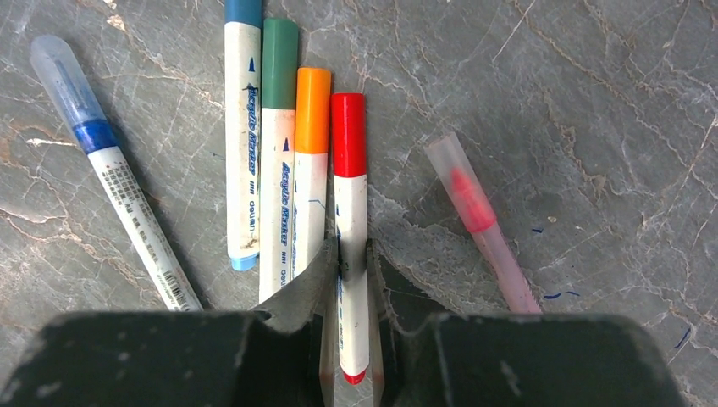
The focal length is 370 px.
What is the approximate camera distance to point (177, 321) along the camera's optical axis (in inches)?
1.34

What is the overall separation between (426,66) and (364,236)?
2.70 inches

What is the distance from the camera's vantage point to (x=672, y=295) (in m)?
0.156

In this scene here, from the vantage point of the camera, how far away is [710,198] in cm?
14.5

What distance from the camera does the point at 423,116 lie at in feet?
0.460

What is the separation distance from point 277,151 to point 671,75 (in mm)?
148

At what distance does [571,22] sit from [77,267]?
8.80 inches

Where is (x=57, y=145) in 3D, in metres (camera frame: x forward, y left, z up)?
(0.147, 0.121, 0.024)

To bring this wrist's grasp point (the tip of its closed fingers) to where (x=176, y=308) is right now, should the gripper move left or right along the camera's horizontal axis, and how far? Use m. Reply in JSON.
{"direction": "left", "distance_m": 0.075}

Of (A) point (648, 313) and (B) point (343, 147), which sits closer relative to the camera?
(B) point (343, 147)

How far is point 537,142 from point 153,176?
0.154 meters

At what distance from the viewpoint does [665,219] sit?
0.485ft

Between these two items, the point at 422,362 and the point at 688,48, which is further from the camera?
the point at 688,48

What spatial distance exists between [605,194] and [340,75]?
115mm

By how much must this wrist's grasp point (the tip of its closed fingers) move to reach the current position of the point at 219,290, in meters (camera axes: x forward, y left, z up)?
(0.012, 0.059, -0.021)

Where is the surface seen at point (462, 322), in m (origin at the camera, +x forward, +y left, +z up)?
(0.034, -0.010, -0.011)

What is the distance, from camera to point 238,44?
12.6cm

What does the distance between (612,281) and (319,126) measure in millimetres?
139

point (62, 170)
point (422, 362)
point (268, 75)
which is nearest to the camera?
point (422, 362)

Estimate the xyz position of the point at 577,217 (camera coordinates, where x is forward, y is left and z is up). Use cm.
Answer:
(14.8, -9.0, -0.5)

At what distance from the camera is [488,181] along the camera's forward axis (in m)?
0.146

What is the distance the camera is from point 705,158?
0.464 ft

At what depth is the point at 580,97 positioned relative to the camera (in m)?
0.137

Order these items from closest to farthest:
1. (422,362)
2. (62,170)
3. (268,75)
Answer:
1. (422,362)
2. (268,75)
3. (62,170)

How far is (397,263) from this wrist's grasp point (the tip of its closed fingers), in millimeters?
21

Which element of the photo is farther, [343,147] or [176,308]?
[176,308]

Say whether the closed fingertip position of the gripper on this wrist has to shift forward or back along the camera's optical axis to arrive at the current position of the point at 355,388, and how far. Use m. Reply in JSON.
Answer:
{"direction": "forward", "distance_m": 0.023}
